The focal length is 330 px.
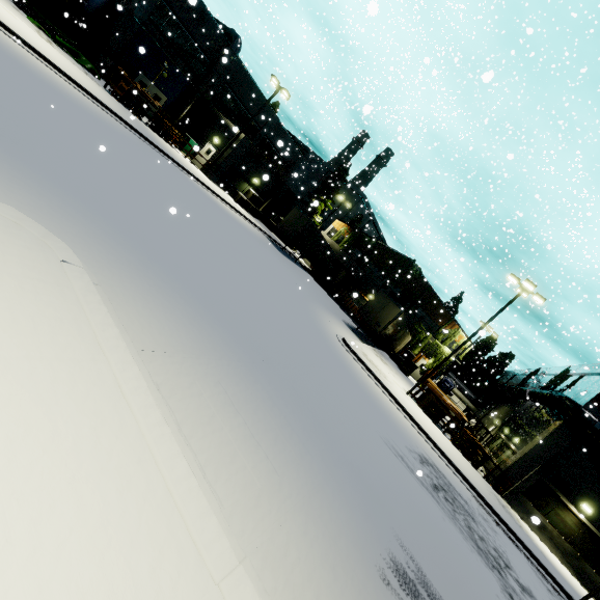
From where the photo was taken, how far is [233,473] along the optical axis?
4.38 meters

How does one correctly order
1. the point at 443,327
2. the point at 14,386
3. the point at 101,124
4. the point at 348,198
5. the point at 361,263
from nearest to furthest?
1. the point at 14,386
2. the point at 101,124
3. the point at 443,327
4. the point at 361,263
5. the point at 348,198

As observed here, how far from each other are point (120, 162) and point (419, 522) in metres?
14.7

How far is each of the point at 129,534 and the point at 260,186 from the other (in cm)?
3501

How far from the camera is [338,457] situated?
7227 mm

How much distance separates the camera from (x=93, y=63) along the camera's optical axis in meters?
26.3

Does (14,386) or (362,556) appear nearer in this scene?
(14,386)

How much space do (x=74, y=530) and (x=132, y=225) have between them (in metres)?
7.44

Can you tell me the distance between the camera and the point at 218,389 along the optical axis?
5.65 m

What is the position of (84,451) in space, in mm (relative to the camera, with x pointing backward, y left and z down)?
(-2864, 1826, 1286)

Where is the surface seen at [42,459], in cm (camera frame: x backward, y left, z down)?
(-257, 196, 121)

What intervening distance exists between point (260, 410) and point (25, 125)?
877 cm

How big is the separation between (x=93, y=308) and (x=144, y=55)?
32.8 m

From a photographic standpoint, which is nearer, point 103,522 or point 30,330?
point 103,522

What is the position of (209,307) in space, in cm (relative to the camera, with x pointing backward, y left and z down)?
(-811, 219, 20)

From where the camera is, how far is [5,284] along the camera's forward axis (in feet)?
11.8

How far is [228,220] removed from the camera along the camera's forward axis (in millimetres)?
21967

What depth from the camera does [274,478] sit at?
16.3ft

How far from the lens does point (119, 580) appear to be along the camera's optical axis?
2342mm

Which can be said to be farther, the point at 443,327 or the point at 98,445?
the point at 443,327

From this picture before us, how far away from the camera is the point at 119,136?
15.8 m

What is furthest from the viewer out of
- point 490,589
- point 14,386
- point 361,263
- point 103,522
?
point 361,263

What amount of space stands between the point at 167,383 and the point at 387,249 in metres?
41.8
